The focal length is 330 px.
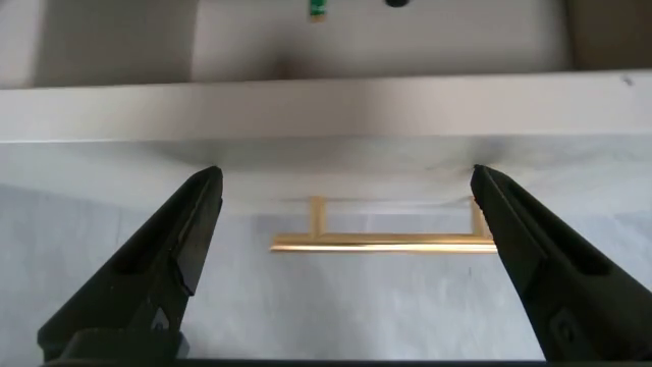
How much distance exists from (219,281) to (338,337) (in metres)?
0.25

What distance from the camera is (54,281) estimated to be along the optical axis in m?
0.66

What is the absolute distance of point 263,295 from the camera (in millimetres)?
623

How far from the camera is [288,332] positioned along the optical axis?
60.9 centimetres

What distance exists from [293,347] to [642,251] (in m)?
0.62

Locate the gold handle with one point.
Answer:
[387, 243]

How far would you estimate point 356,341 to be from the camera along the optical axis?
589 millimetres

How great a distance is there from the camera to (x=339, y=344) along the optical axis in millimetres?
595

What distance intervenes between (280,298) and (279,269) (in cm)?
5.2

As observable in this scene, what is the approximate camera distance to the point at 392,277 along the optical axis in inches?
21.82

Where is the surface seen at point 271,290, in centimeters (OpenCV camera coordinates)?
(-10.0, 20.1, 62.2)

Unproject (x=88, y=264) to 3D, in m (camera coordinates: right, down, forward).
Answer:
(-0.460, 0.159, 0.640)

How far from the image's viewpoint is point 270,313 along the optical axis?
24.32 inches

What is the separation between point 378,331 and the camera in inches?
22.72

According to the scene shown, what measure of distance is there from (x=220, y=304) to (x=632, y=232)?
2.441 feet
